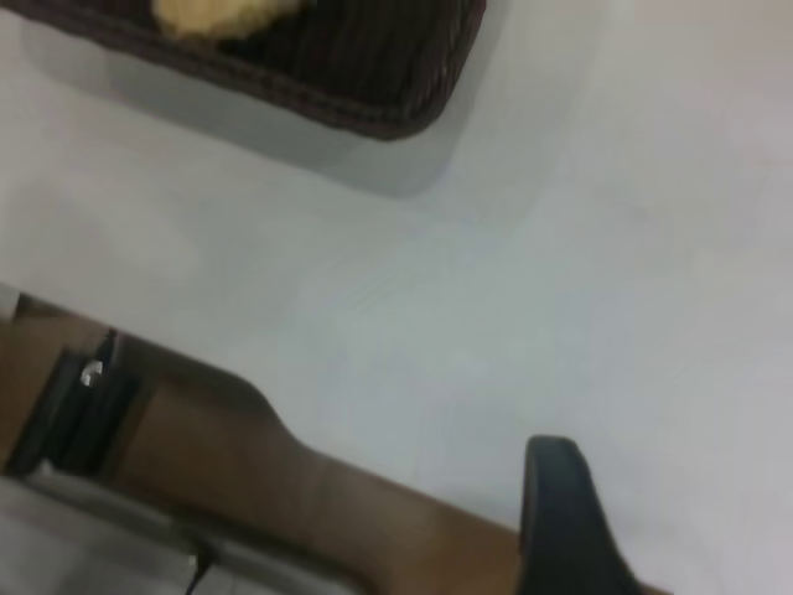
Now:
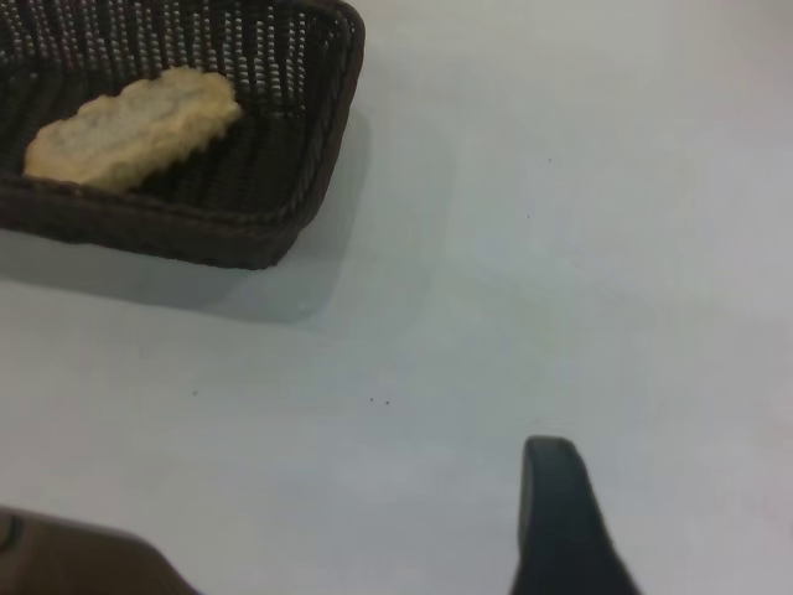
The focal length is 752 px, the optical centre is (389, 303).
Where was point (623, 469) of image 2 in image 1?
[700, 395]
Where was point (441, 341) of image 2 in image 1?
[547, 239]
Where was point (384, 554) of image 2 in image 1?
[458, 434]
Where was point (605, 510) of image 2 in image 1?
[671, 430]
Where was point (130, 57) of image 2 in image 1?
out of view
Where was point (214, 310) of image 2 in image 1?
[329, 173]
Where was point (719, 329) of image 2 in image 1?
out of view
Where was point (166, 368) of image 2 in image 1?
[280, 227]
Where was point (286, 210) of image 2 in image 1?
[412, 108]
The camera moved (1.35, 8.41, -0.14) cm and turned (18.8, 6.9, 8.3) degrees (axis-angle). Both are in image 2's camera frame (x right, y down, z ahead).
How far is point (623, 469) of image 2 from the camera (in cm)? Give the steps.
Same point in image 1: (700, 395)
Lens distortion: small
Without the rotation = (700, 395) rotated by (-18.8, -6.9, -8.3) degrees = (649, 611)
Shift in y = 611 - 469 = 142 px
Pixels from centre = 611 - 303 = 308 px
Depth = (focal length · move down - pixels from centre · move ahead) / shift = (752 · 8.41 - 308 · (-0.14)) / 142 = (6324.32 - (-43.12)) / 142 = 6367.44 / 142 = 44.8 cm
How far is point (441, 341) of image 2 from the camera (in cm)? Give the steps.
Same point in image 1: (547, 239)
Lens distortion: small
Without the rotation = (547, 239) rotated by (-18.8, -6.9, -8.3) degrees = (463, 472)
Shift in y = 472 - 341 = 131 px
Pixels from centre = 472 - 303 = 169 px
Depth = (focal length · move down - pixels from centre · move ahead) / shift = (752 · 8.41 - 169 · (-0.14)) / 131 = (6324.32 - (-23.66)) / 131 = 6347.98 / 131 = 48.5 cm
